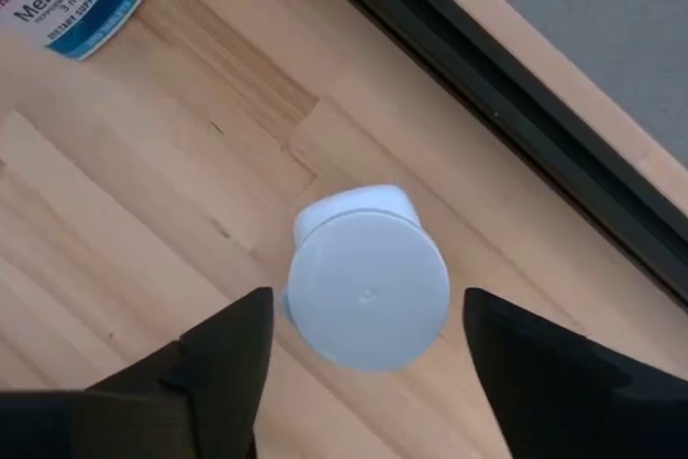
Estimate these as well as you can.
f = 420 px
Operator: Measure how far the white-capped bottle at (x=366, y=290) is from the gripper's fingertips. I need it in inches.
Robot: 0.5 in
